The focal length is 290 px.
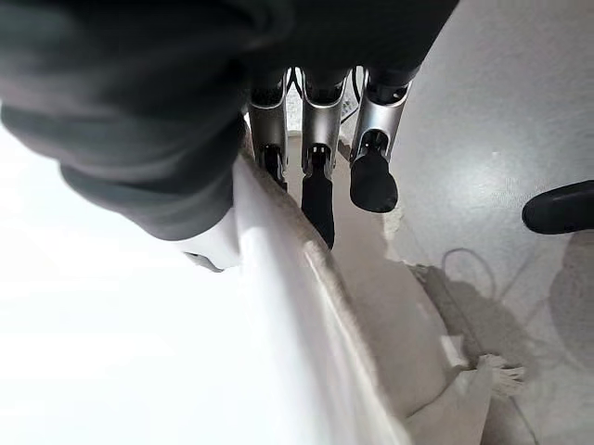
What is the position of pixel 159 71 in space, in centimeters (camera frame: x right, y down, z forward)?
(-2.3, -3.0, 5.4)

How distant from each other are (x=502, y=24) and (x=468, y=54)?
0.217 ft

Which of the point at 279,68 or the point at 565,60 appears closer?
the point at 279,68

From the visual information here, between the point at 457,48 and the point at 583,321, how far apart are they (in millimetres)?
522

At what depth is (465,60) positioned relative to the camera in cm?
55.5

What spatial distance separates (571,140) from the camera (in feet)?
1.519

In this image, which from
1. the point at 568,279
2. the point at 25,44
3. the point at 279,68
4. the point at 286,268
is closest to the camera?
the point at 25,44

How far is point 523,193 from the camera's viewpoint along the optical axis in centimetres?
49.9

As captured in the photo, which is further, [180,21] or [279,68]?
[279,68]

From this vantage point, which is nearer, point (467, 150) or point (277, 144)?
point (277, 144)

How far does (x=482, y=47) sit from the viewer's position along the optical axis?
54.0 cm

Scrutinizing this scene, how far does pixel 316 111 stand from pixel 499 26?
0.632m

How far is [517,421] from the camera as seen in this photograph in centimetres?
49.1

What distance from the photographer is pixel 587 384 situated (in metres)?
0.441

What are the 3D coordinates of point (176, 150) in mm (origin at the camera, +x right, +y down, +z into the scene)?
(-25, -21, 70)

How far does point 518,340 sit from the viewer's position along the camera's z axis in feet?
1.620

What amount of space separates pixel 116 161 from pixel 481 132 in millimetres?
641

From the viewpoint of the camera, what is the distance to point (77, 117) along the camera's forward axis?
0.187 ft

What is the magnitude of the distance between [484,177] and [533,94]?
6.00 inches

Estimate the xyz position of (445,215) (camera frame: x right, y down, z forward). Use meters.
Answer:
(0.311, -0.040, 0.562)

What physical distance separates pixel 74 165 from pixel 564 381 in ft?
2.225

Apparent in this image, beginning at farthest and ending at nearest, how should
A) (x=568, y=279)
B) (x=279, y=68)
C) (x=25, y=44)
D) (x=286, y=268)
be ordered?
1. (x=568, y=279)
2. (x=286, y=268)
3. (x=279, y=68)
4. (x=25, y=44)

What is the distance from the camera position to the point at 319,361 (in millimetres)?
119
